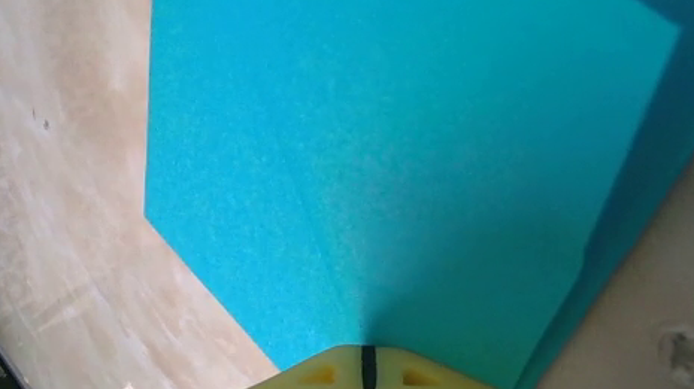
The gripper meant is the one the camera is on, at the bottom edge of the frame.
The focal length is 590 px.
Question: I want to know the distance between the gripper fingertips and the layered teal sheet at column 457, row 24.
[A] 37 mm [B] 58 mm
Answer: B

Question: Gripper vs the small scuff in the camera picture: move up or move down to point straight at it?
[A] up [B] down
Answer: A

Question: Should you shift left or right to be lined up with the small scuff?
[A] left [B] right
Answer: B

